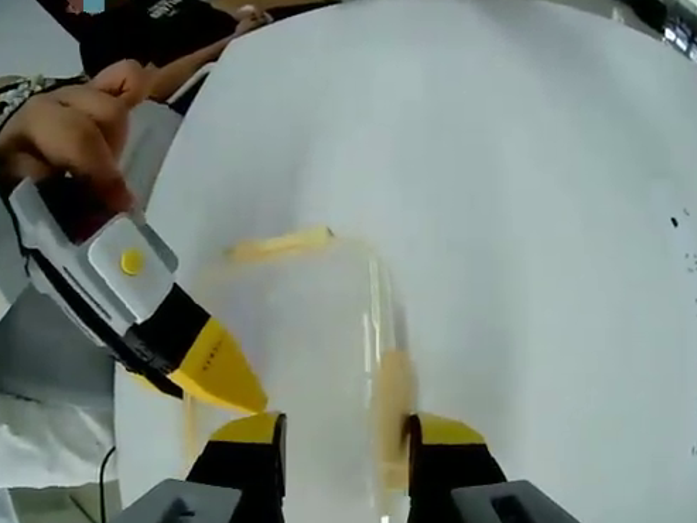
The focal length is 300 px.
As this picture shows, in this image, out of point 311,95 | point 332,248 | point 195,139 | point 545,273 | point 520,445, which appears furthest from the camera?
point 195,139

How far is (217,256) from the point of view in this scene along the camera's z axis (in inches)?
10.01

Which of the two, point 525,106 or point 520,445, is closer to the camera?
point 520,445

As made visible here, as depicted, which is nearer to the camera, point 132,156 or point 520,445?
point 520,445

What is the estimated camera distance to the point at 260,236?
24.8 centimetres

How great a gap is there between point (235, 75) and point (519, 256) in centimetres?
46.0

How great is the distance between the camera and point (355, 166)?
244 mm

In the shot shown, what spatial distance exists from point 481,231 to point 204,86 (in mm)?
481

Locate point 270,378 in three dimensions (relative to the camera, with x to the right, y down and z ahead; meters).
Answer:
(-0.057, 0.085, 0.202)

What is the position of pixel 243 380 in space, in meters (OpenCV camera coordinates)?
(-0.036, 0.041, 0.093)

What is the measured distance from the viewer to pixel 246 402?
93mm

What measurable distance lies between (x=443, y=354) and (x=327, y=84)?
306 millimetres

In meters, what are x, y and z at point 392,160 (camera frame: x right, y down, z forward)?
(0.036, -0.084, 0.237)

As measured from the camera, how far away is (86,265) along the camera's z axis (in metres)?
0.06

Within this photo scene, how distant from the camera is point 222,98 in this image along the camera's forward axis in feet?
1.19

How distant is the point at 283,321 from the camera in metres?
0.21

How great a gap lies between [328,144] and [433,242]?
5.32 inches

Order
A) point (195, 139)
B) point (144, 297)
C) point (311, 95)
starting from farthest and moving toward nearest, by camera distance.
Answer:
point (195, 139) > point (311, 95) > point (144, 297)

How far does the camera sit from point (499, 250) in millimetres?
192

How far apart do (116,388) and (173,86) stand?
79.1cm

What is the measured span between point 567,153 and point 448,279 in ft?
0.56

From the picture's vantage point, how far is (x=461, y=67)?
26.7 cm

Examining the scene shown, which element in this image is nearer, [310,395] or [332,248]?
[310,395]
